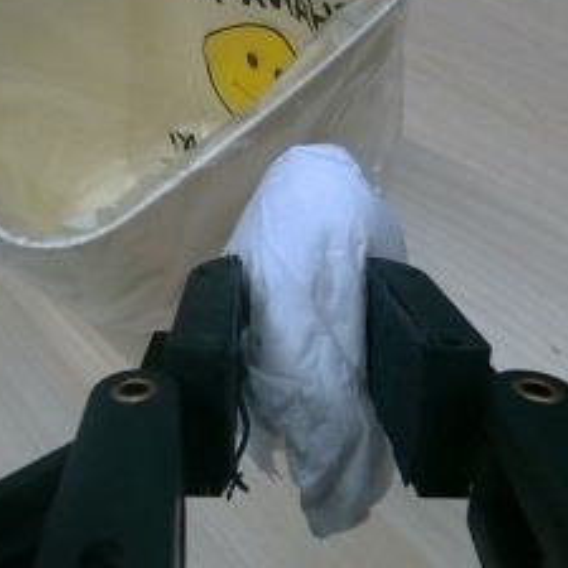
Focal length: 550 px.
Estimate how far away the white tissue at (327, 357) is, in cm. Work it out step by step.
True size ~ 7.8 cm
Edge pixels: (303, 146), (347, 527)
Size in the image = sqrt((347 - 303)**2 + (527 - 146)**2) = 384 px
Depth = focal length * true size / size in the image = 550 * 7.8 / 384 = 11.2 cm
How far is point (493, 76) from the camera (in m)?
0.348
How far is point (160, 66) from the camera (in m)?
0.303
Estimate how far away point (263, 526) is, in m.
0.228
